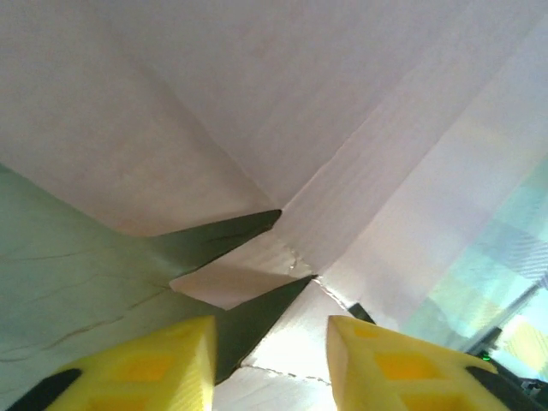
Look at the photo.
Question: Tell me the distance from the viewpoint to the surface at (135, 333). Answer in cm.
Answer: 9 cm

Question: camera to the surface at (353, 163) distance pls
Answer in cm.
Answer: 11 cm

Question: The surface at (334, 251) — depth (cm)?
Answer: 13 cm

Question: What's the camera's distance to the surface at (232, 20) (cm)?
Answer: 7 cm

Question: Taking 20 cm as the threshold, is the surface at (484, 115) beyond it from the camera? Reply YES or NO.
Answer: NO

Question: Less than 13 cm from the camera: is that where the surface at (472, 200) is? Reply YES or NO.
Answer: NO

